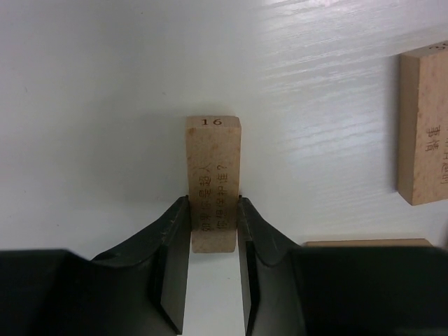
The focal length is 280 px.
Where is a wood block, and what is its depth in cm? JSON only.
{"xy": [214, 186], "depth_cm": 13.0}
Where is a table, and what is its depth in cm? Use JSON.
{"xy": [314, 69], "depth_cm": 12.1}
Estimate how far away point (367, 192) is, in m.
0.152
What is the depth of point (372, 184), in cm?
15.0
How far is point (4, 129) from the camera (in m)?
0.134
